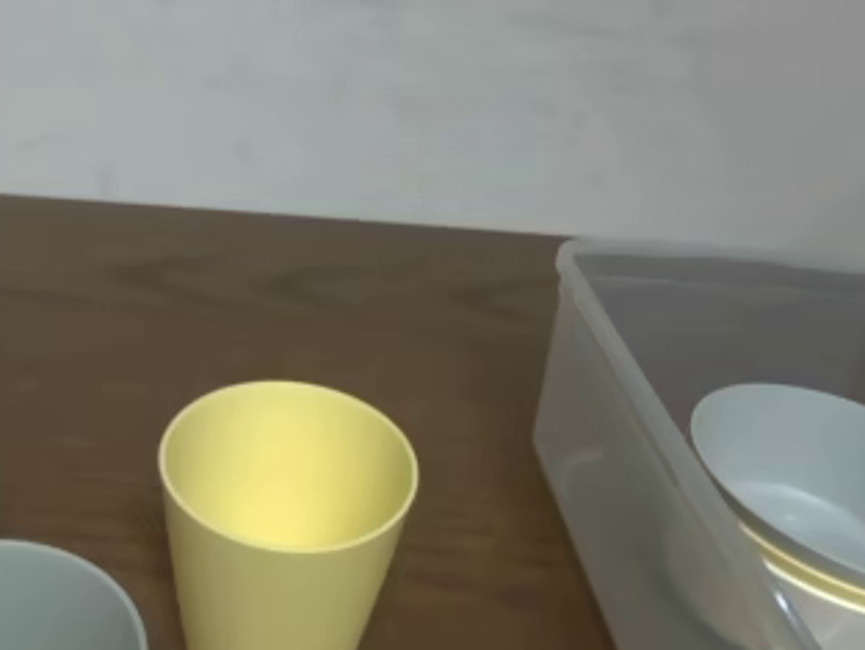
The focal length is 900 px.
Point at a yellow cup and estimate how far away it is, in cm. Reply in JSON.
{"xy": [288, 466], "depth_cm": 30.2}
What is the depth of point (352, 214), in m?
0.609
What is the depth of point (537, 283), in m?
0.575
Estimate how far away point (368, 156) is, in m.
0.586
